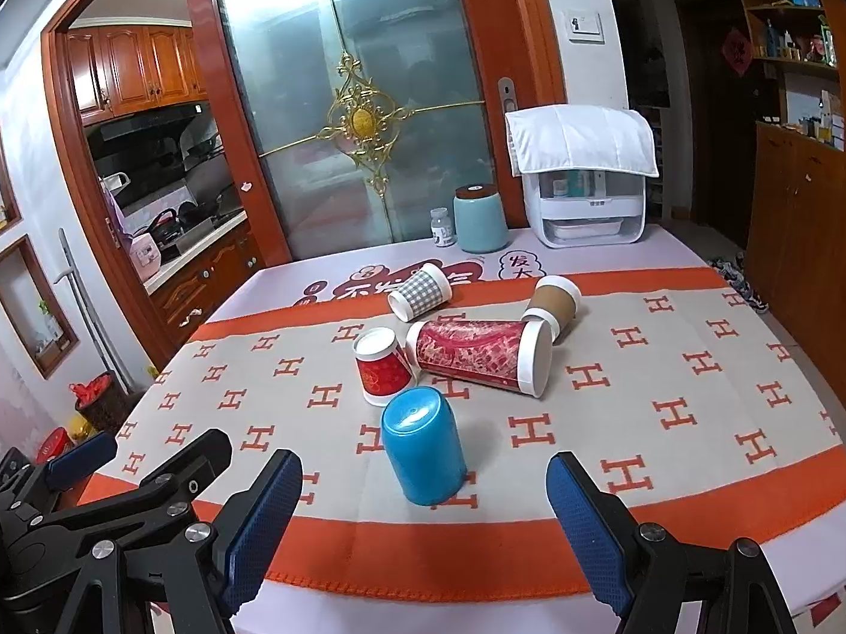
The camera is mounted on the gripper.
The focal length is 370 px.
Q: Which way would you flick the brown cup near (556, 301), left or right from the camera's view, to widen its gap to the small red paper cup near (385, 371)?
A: Right
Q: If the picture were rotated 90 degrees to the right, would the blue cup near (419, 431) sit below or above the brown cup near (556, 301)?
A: Above
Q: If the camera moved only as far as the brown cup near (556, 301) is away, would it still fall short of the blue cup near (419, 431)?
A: No
